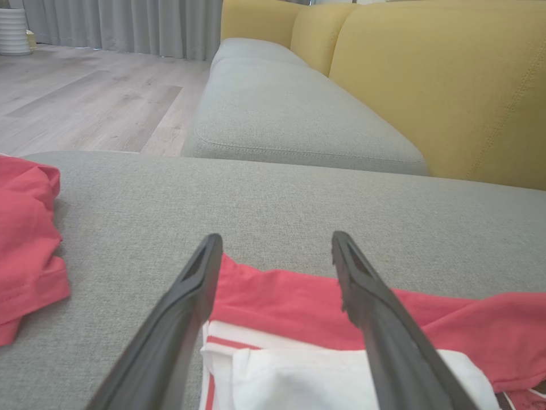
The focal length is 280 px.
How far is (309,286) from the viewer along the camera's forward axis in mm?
188

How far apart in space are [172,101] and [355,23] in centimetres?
122.0

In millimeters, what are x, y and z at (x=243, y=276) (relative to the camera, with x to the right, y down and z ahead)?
(-19, 46, 177)

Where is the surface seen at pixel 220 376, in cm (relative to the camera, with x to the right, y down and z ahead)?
(-2.8, 9.1, 14.2)

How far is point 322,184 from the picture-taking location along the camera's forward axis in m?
0.369

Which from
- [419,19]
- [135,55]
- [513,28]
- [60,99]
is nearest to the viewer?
[513,28]

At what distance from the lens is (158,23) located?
3124mm

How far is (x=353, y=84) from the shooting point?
1195mm

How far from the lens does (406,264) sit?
248 mm

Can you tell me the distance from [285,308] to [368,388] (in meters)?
0.064

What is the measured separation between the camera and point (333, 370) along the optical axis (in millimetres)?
133

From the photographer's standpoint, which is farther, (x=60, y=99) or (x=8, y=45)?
(x=8, y=45)

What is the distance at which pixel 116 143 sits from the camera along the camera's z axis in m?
1.238

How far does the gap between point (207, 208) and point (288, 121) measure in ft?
1.351

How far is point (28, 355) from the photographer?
0.152 metres

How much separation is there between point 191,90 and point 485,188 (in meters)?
2.152

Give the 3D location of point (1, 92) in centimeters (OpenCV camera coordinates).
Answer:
(-160.5, -66.9, 160.3)

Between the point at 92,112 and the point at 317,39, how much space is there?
136.5 cm

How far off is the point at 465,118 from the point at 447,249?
18.99 inches

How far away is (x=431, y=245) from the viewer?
275mm

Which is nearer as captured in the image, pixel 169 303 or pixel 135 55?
pixel 169 303

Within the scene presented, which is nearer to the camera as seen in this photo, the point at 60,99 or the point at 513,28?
the point at 513,28

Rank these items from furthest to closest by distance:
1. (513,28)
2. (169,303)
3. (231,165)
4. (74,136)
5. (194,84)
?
(194,84)
(74,136)
(513,28)
(231,165)
(169,303)
